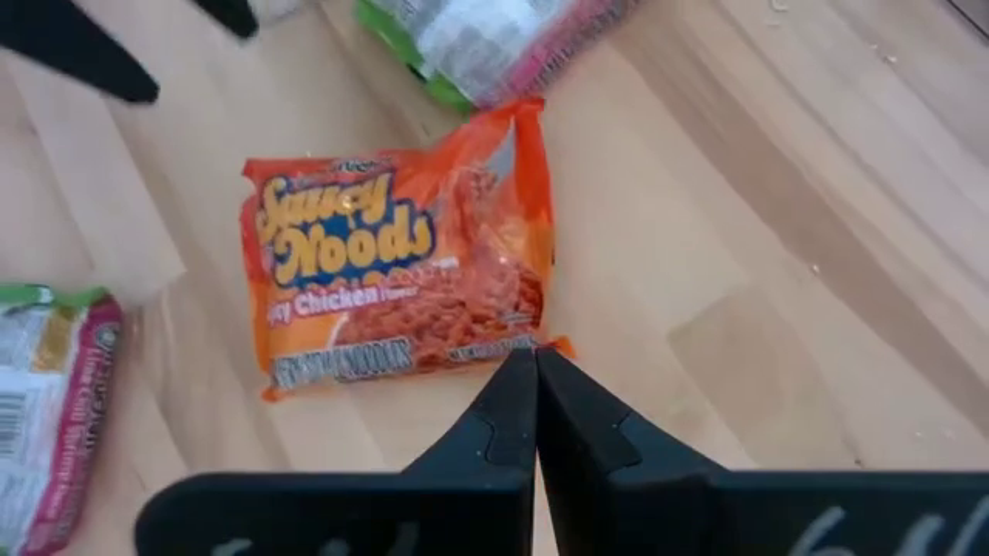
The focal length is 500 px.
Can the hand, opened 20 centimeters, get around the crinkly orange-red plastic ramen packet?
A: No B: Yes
B
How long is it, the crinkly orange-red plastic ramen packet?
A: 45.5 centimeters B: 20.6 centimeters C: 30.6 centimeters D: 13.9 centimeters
D
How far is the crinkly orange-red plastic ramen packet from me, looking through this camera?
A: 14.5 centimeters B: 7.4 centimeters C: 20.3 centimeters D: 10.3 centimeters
C
